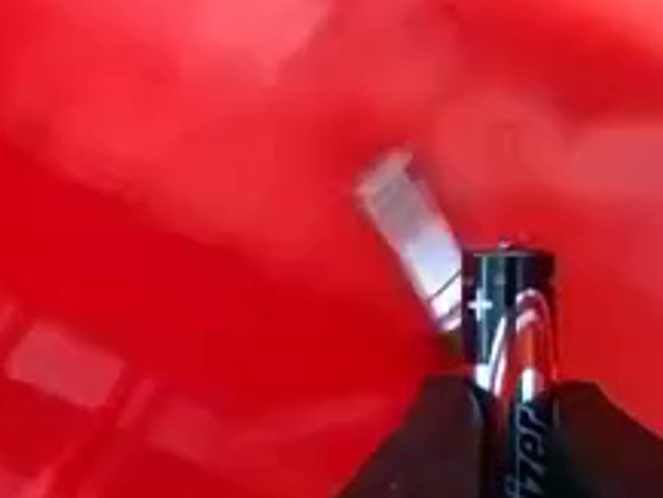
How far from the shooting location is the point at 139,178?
18.9 centimetres

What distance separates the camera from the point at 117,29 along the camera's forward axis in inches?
6.97

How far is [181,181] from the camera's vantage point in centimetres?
18.7

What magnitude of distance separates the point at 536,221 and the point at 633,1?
0.134 ft

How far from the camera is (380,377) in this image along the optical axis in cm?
18.8

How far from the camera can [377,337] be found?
0.622 ft

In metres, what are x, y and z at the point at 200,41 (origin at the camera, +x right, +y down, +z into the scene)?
(-0.023, -0.036, 0.174)

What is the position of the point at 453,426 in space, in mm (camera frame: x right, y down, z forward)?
(11, 16, 91)

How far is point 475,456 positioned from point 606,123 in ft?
0.31

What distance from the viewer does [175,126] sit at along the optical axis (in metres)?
0.18

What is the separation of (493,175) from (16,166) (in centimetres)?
8.9

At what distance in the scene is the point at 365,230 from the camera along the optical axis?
182mm

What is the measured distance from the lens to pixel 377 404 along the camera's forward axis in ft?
0.60

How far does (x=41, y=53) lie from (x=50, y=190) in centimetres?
2.5

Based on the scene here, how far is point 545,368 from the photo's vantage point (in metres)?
0.10

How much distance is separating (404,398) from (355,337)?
1.5 cm

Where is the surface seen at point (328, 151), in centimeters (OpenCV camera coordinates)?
(0.0, -1.7, 17.7)
